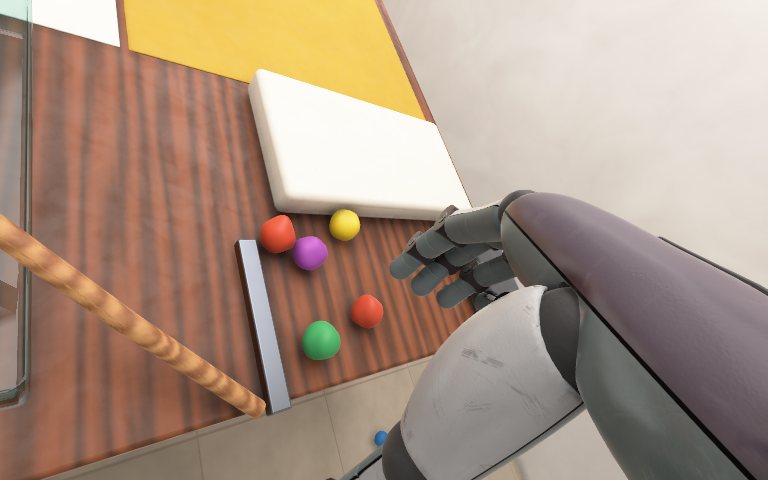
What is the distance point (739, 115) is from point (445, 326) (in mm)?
1181

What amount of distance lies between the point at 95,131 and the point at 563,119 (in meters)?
1.54

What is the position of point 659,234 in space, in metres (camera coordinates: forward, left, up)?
(1.280, -0.935, 0.019)

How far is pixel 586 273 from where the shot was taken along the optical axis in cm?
7.7

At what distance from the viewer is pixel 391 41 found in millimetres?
1088

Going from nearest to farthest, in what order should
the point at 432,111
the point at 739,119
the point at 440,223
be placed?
the point at 440,223 < the point at 739,119 < the point at 432,111

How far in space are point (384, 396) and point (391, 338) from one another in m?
0.92

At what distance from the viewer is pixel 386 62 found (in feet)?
3.31

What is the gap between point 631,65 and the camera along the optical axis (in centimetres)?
133.9

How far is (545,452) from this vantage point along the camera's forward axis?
1.57m

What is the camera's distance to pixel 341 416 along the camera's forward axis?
1273mm

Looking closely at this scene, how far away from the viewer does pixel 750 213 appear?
3.659ft

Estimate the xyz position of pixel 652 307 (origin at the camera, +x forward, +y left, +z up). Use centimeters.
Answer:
(6.2, -4.4, -1.1)

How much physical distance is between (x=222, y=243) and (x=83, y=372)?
198 millimetres

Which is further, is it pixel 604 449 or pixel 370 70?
pixel 604 449

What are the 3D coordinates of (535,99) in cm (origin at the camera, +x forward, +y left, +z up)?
(160.0, -64.3, 59.6)

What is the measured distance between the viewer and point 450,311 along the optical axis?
71.2 cm

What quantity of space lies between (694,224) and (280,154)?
132.5 cm

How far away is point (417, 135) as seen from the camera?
0.83 meters

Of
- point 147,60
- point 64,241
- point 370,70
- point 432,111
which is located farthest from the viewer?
point 432,111

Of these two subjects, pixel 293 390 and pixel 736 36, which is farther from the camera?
pixel 736 36

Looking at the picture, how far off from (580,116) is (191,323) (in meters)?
1.54

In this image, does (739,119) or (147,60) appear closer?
(147,60)
